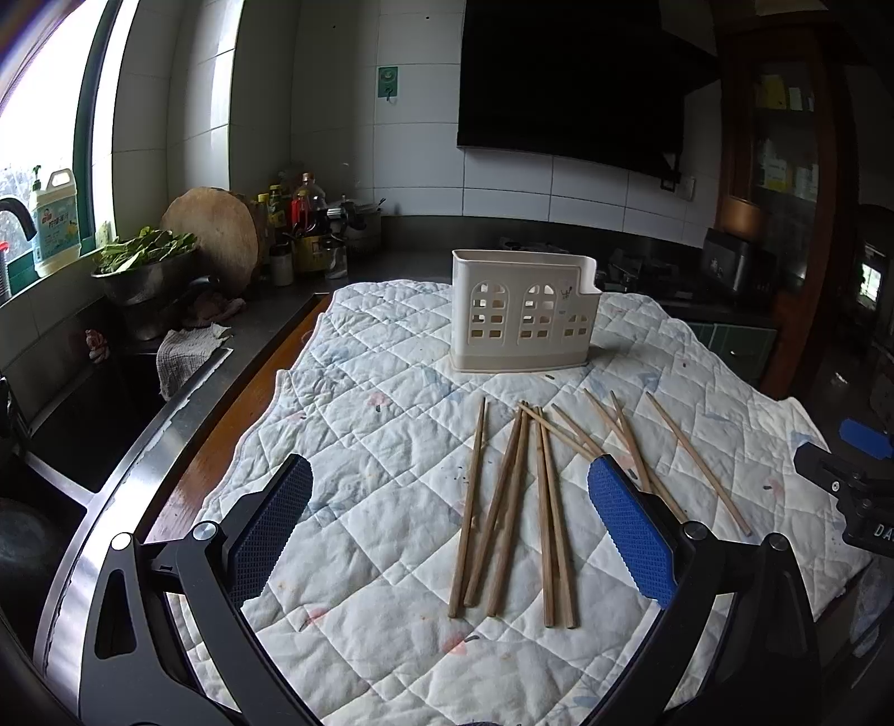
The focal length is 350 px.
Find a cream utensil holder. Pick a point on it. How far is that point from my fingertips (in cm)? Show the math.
Where the fingertips would meet: pixel (450, 450), depth ~ 13.1 cm
Cream utensil holder: pixel (523, 313), depth ~ 40.3 cm
Ahead = object depth - fingertip depth = 40.3 - 13.1 = 27.2 cm
Right of the fingertips ~ 8.7 cm
Down from the fingertips ~ -9.1 cm
Distance = sqrt(ahead**2 + right**2 + down**2) = sqrt(27.2**2 + 8.7**2 + (-9.1)**2) = 30.0 cm
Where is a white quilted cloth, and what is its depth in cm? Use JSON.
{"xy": [379, 425], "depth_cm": 34.5}
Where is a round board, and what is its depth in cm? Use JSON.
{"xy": [214, 238], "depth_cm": 63.4}
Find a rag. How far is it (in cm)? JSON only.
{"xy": [186, 352], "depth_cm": 49.0}
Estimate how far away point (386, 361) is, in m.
0.46
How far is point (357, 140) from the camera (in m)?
1.03
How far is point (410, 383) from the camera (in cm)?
41.1
